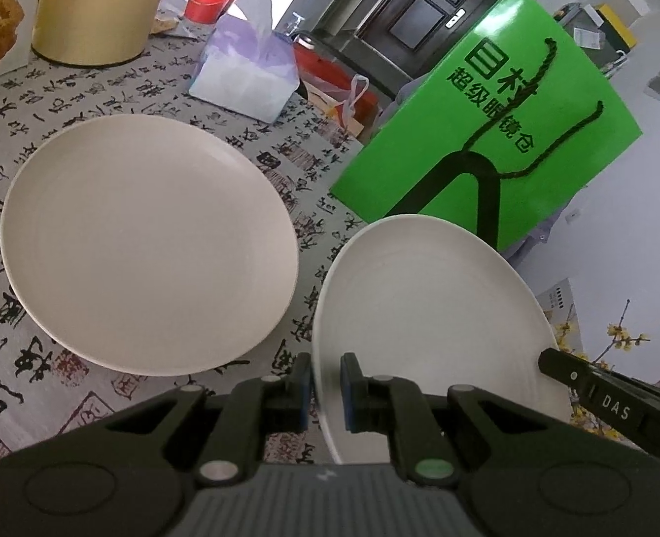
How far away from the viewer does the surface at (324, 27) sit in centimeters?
about 330cm
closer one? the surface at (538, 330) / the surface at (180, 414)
the surface at (180, 414)
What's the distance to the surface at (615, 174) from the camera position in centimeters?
about 146cm
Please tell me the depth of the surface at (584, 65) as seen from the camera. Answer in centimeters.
about 23cm
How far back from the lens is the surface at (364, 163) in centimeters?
about 36cm
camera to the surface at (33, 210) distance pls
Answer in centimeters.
about 18cm
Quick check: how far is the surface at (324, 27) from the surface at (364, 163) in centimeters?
about 382cm
